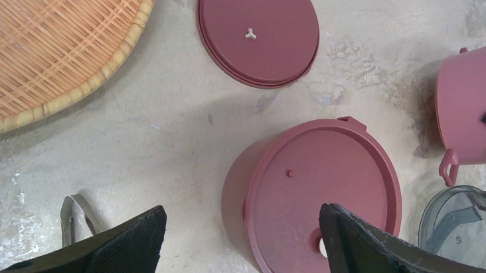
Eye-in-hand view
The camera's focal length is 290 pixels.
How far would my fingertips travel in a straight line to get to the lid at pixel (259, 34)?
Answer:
About 225 millimeters straight-line.
